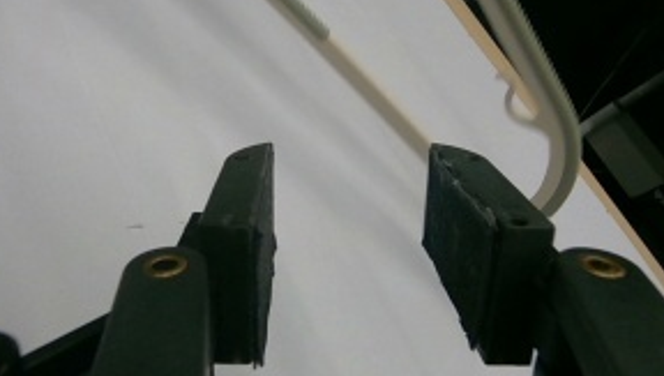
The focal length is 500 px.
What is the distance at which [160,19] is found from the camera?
254mm

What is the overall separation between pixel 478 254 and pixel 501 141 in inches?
13.26

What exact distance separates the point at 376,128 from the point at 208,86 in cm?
11.1

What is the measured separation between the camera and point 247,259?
0.07 meters

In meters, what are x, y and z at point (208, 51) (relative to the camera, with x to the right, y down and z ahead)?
(-0.066, -0.073, 0.262)

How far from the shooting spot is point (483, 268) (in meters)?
0.08

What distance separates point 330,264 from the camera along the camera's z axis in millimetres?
235

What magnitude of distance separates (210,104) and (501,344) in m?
0.20

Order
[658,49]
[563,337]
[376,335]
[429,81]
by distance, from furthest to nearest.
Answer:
[658,49] → [429,81] → [376,335] → [563,337]

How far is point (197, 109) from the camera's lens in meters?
0.24

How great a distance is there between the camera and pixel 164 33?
251mm

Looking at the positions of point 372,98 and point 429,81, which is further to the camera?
point 429,81

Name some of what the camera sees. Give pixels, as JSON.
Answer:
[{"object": "hanger", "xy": [522, 51]}]

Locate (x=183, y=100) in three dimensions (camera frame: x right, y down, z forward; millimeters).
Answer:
(-71, -42, 235)

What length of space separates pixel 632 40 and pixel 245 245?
1747mm

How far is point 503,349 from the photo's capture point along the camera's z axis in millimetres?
81

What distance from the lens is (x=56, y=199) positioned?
17.6cm

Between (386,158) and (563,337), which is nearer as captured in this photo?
(563,337)
